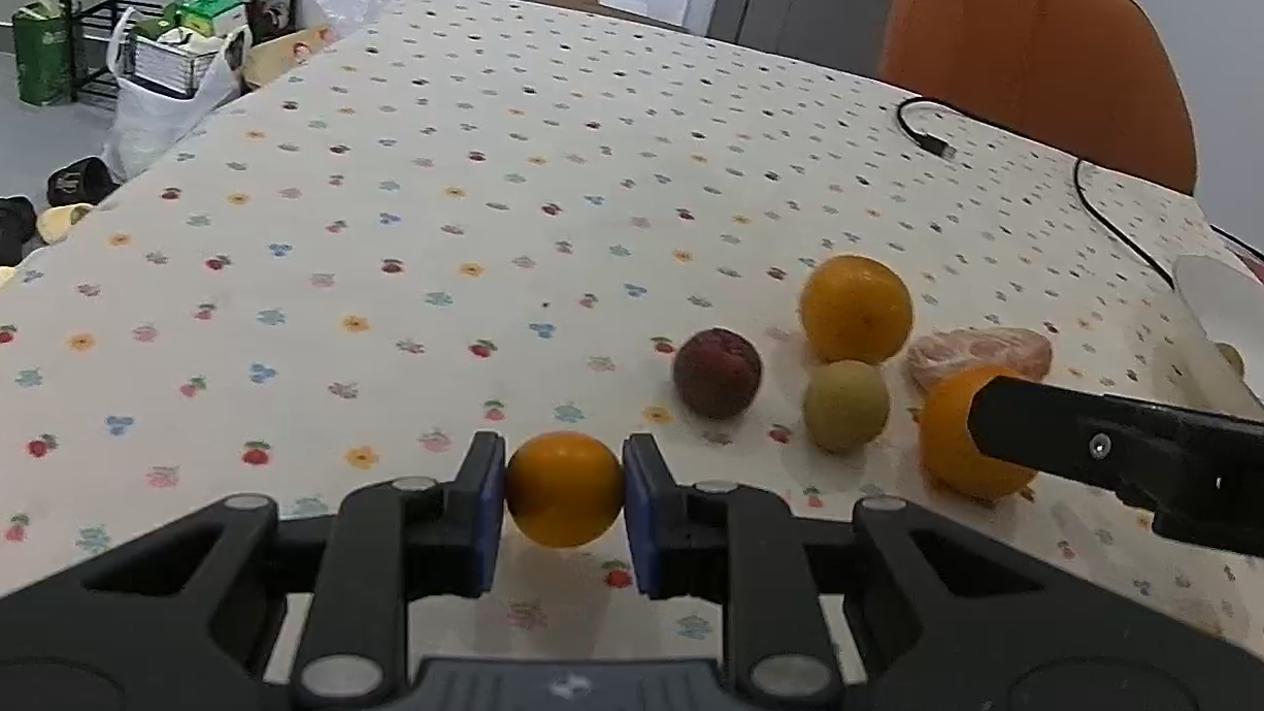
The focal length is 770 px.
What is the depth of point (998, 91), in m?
0.671
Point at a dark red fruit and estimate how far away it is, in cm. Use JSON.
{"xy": [717, 365], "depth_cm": 21.0}
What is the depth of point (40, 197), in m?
1.426
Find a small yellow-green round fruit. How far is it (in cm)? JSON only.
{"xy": [847, 402], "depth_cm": 20.5}
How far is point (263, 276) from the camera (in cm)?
22.8
